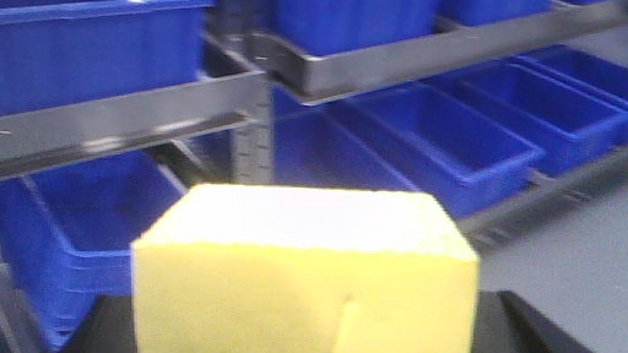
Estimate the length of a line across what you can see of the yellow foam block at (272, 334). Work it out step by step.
Physical span ≈ 5.1 cm
Edge pixels: (135, 334), (472, 334)
Apparent span = 472 - 135 = 337 px
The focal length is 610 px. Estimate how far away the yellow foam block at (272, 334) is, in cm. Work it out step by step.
Distance from the camera = focal length × physical span / apparent span = 610 × 5.1 / 337 = 9.2 cm
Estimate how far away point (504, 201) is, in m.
1.98
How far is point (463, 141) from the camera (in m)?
2.04
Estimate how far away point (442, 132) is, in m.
2.08
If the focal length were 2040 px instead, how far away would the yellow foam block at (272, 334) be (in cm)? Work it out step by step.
Distance from the camera = focal length × physical span / apparent span = 2040 × 5.1 / 337 = 30.9 cm
